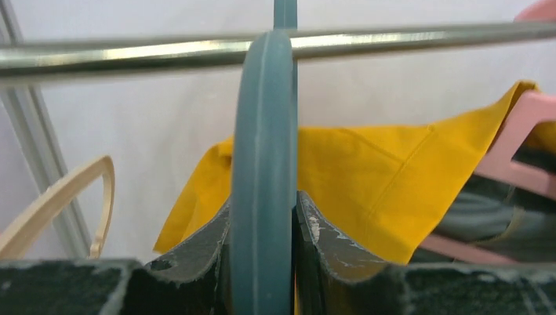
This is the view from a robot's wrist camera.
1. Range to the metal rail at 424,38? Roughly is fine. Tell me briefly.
13 centimetres, roughly.
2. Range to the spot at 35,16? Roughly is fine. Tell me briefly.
36 centimetres, roughly.
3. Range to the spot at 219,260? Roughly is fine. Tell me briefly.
8 centimetres, roughly.
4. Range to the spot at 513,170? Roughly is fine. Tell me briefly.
24 centimetres, roughly.
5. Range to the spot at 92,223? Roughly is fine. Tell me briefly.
56 centimetres, roughly.
